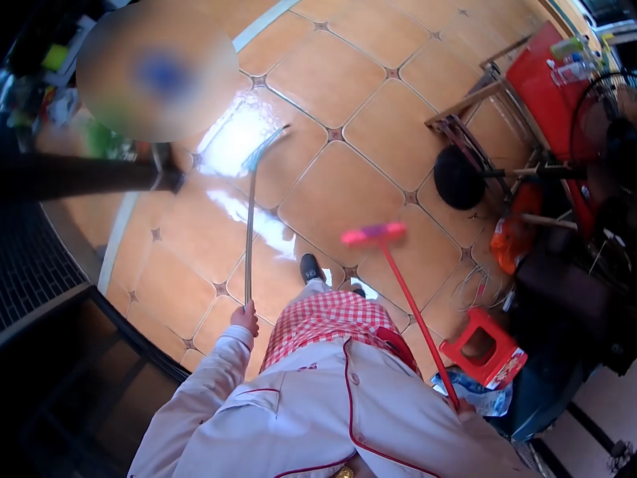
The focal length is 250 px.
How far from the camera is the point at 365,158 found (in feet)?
3.726

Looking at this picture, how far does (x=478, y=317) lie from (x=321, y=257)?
1.055 metres

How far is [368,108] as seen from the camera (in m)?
1.109

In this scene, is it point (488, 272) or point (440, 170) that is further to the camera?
point (488, 272)

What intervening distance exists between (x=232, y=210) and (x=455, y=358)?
160.6 centimetres

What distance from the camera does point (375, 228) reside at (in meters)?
1.110

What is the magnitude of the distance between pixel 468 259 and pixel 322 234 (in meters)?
0.867

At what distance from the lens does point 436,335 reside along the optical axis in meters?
1.332

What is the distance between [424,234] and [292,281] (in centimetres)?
74.7

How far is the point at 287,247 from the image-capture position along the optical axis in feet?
4.129

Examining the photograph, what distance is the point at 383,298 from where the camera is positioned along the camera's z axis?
128.0 centimetres

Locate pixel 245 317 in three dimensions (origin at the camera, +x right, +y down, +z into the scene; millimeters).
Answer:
(-165, 174, 511)

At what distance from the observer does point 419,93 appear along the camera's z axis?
3.504ft

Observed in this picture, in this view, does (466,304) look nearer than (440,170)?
No

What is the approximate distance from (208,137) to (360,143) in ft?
2.714

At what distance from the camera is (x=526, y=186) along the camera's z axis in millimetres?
1068

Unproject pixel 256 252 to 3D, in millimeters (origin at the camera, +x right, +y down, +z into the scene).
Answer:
(-325, 70, 1256)

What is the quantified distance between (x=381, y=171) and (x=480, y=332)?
49.03 inches

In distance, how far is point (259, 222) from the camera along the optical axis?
129.9cm

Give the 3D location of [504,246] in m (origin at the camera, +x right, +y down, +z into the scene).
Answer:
(1.070, 0.043, 1.126)
